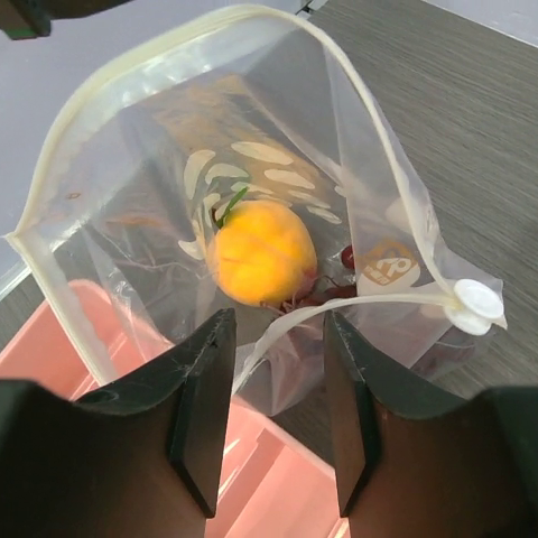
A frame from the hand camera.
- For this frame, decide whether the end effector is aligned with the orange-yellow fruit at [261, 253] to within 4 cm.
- no
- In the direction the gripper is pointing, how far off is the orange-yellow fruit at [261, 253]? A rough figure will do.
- 4 in
